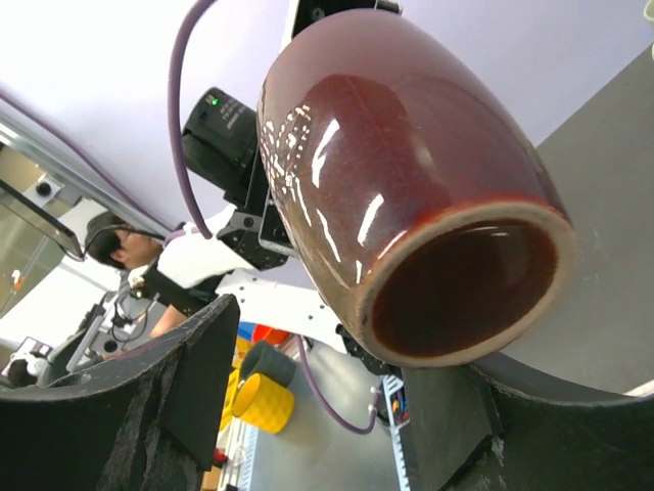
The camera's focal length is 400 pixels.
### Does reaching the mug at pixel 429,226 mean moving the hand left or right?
right

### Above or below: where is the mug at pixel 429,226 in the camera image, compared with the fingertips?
above

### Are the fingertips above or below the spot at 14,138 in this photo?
below

